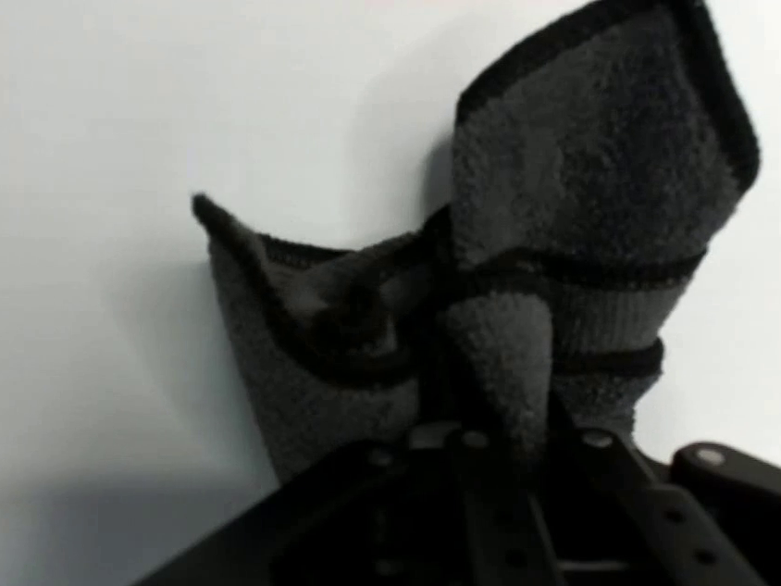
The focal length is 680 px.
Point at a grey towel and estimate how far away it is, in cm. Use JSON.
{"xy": [489, 316], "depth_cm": 14.0}
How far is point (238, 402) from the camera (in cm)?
18.2
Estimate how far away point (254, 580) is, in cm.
9.0
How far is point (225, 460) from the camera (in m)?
0.182
